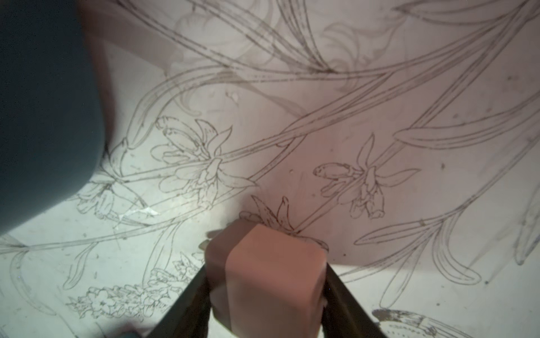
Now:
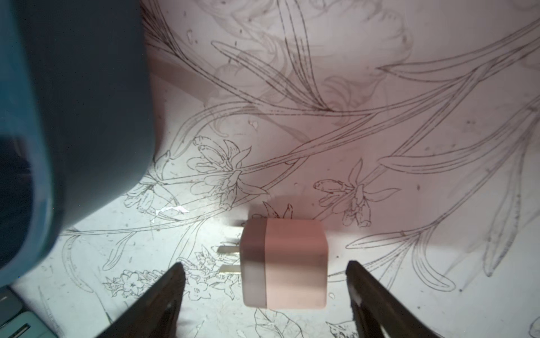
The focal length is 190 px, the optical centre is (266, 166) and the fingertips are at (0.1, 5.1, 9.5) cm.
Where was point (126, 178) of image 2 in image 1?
[68, 176]
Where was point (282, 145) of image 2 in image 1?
[271, 123]
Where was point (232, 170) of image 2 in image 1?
[210, 159]
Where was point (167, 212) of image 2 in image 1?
[133, 216]
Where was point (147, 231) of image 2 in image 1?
[111, 241]
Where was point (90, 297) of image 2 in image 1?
[54, 320]
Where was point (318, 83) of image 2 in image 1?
[315, 35]
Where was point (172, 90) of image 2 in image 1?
[120, 55]
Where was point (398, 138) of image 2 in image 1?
[419, 104]
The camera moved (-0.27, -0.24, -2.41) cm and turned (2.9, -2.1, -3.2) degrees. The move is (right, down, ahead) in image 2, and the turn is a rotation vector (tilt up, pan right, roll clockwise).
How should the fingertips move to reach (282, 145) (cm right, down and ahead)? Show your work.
In image 1: (271, 123)
Lens distortion: small
With the camera's turn undone = (271, 123) rotated by (-2.9, 2.1, 3.2) degrees = (280, 133)
Parallax in y = 133 − 145 = -12 px
Pixels from centre = 133 − 166 = -33 px
Depth = (focal length × move down − pixels from centre × move ahead) / parallax = (190 × (-0.24) − (-33) × (-2.41)) / (-12) = (-45.6 − 79.53) / (-12) = -125.13 / (-12) = 10.4 cm
Right of the camera ≈ 0.9 cm
Down from the camera ≈ -1.0 cm
Offset = (right, down, depth) − fingertips = (0.9, -1.0, 10.4) − (0.1, 5.1, 9.5) = (0.8, -6.1, 0.9) cm
Between the fingers? no
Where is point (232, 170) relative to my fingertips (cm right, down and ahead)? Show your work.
In image 1: (210, 159)
Lens distortion: small
With the camera's turn undone = (210, 159) rotated by (-2.9, 2.1, 3.2) degrees = (218, 166)
Parallax in x = 218 − 232 = -14 px
Pixels from centre = 218 − 266 = -48 px
Depth = (focal length × move right − pixels from centre × move ahead) / parallax = (190 × (-0.27) − (-48) × (-2.41)) / (-14) = (-51.3 − 115.68) / (-14) = -166.98 / (-14) = 11.9 cm
Right of the camera = (x − centre x) × depth / focal length = (232 − 266) × 11.9 / 190 = -2.1 cm
Down from the camera = (y − centre y) × depth / focal length = (170 − 166) × 11.9 / 190 = 0.3 cm
Offset = (right, down, depth) − fingertips = (-2.1, 0.3, 11.9) − (0.1, 5.1, 9.5) = (-2.2, -4.8, 2.4) cm
Between the fingers? no
